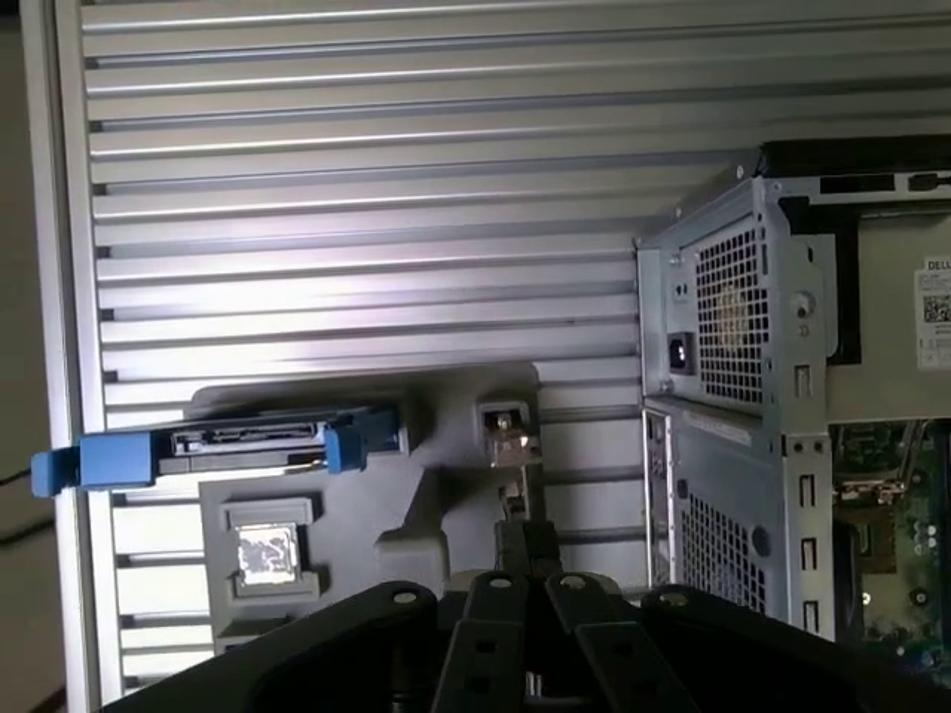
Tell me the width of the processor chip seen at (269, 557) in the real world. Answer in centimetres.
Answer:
3.6
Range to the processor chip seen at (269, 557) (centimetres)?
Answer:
35.6
